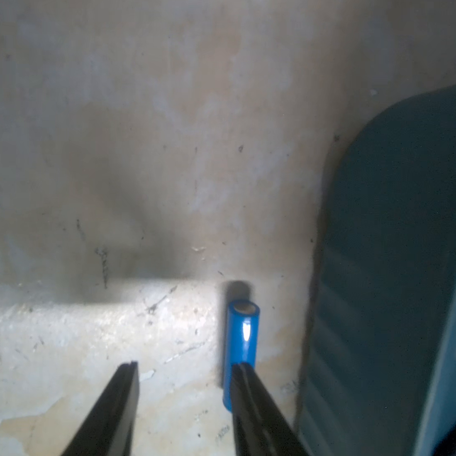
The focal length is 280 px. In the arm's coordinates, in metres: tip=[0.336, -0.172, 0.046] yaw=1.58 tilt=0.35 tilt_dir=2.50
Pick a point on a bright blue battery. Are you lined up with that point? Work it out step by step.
Bright blue battery: at (241, 309)
Spot straight below the gripper: (178, 323)
Error right in the picture: about 0.026 m
Error up in the picture: about 0.008 m
Picture right, in the arm's axes = (cos(yaw), sin(yaw)) = (cos(1.58), sin(1.58)) = (-0.009, 1.000)
Picture up, in the arm's axes = (-sin(yaw), cos(yaw)) = (-1.000, -0.009)
Move = error right * picture right + error up * picture up = 0.026 * (-0.009, 1.000) + 0.008 * (-1.000, -0.009) = (-0.008, 0.026) m
Target = tip + move = (0.336, -0.172) + (-0.008, 0.026) = (0.328, -0.146) m
Distance to move = sqrt((-0.008)^2 + 0.026^2) = 0.027 m
Lined up (within 0.02 m)? 0.027 >= 0.02, so no
